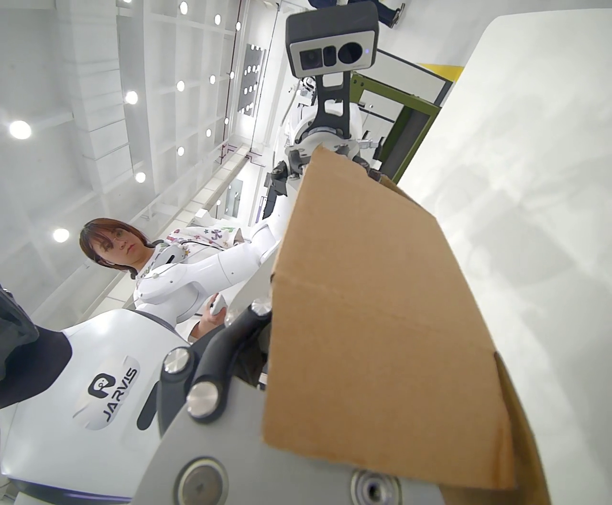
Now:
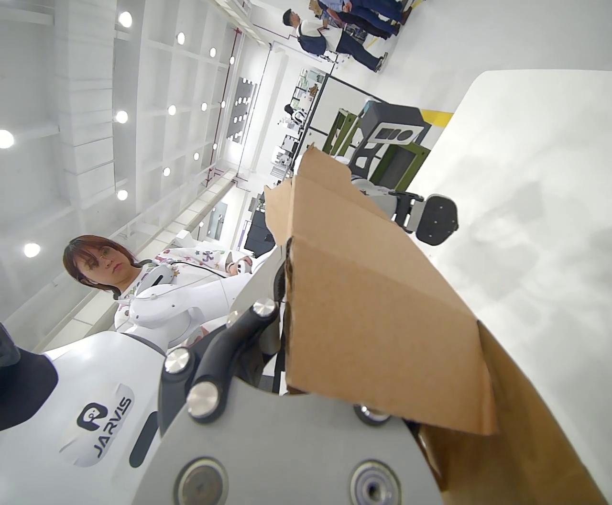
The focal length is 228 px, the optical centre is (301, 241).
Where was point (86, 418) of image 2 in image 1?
[96, 387]
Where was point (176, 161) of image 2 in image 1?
[189, 140]
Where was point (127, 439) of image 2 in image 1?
[134, 405]
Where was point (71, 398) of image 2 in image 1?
[84, 369]
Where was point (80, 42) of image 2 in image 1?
[83, 23]
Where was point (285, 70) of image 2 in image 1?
hidden
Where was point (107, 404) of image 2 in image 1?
[115, 374]
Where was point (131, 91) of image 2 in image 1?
[138, 69]
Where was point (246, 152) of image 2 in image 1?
[259, 125]
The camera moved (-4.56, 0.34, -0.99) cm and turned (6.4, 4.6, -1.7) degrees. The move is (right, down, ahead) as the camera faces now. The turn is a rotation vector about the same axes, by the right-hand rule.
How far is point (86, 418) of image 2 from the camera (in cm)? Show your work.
Match in image 1: (96, 387)
Lens distortion: too large to triangulate
Depth ≈ 25.7 cm
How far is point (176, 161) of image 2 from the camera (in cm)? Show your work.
Match in image 1: (189, 140)
Lens distortion: small
Corrected for the turn = (189, 140) rotated by (-6.4, -4.6, 1.7) degrees = (174, 162)
Disparity in x = 174 - 176 = -2 px, too small to triangulate
Depth ≈ 583.0 cm
